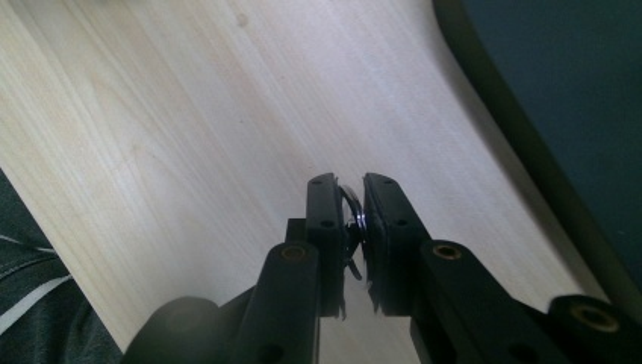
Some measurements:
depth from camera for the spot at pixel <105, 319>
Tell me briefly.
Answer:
About 173 mm from the camera.
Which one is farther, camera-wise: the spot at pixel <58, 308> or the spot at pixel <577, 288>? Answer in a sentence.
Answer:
The spot at pixel <58, 308>, it's more distant.
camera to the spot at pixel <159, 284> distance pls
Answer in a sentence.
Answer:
I'd estimate 169 mm.
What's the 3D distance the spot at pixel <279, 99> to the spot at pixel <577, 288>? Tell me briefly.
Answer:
Around 162 mm, point to point.
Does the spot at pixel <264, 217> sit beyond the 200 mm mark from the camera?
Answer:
nope
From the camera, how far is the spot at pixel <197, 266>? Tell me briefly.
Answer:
Depth: 166 mm.
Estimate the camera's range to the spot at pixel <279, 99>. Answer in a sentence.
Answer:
I'd estimate 156 mm.
